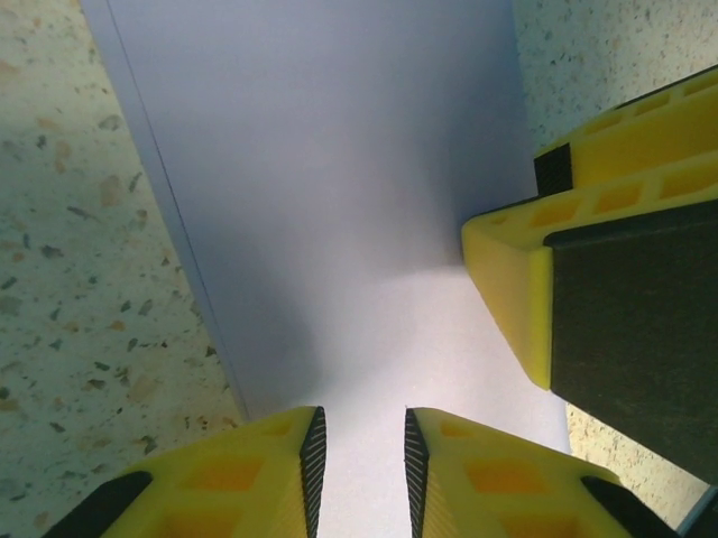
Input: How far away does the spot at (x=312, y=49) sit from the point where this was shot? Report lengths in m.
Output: 0.091 meters.
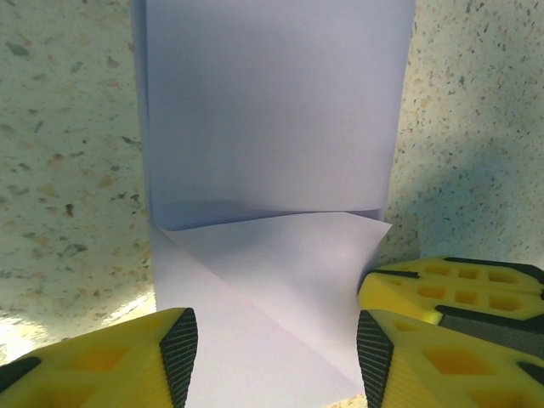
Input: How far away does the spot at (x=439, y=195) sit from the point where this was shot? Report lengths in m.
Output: 0.166 meters.
